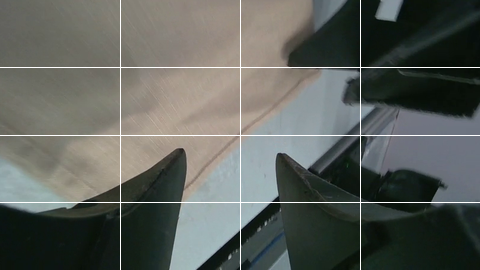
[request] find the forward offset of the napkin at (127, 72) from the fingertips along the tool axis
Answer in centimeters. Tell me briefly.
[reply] Looks like 3.9cm.
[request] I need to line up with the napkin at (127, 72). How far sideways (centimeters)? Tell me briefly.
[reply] Estimate: 6.0cm left.
